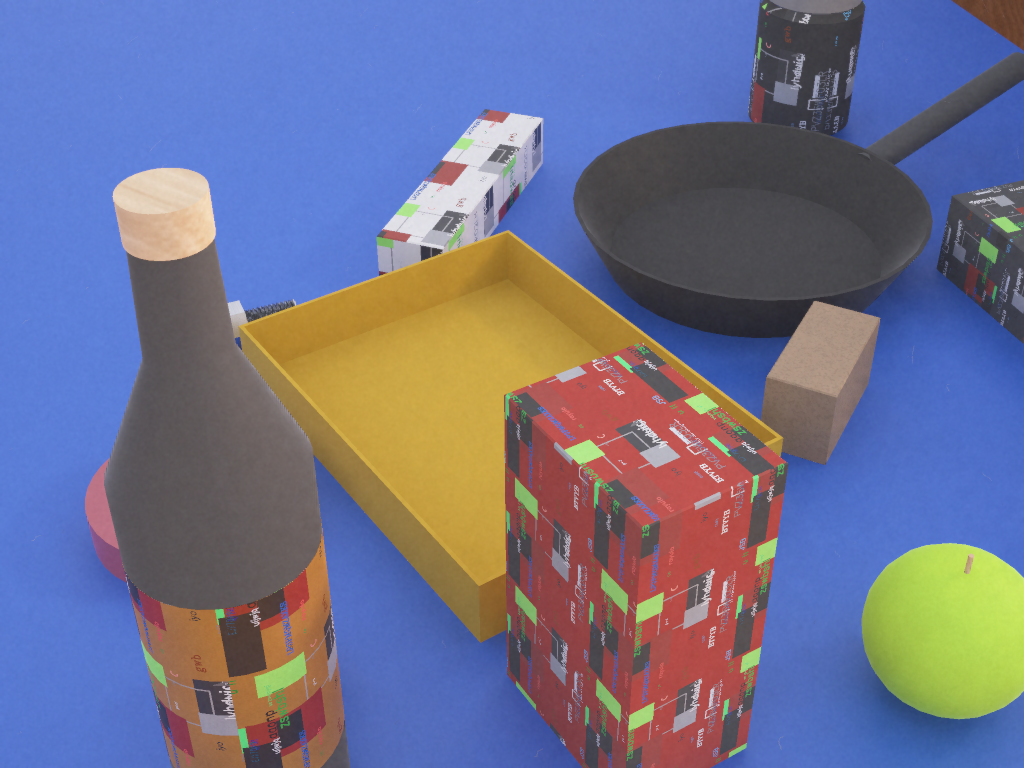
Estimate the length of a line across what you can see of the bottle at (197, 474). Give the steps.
Physical size ≈ 7.4 cm
Endpoints: (104, 486), (313, 460)
Size in pixels = sqrt((313 - 104)^2 + (486 - 460)^2) = 211 px
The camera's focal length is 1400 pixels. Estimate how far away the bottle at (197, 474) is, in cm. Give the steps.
Distance from the camera = focal length * physical size / size in pixels = 1400 * 7.4 / 211 = 49.1 cm
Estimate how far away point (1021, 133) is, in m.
1.12
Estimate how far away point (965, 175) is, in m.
1.07
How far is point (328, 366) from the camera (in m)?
0.87
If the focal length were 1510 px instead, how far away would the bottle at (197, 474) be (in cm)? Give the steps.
Distance from the camera = focal length * physical size / size in pixels = 1510 * 7.4 / 211 = 53.0 cm
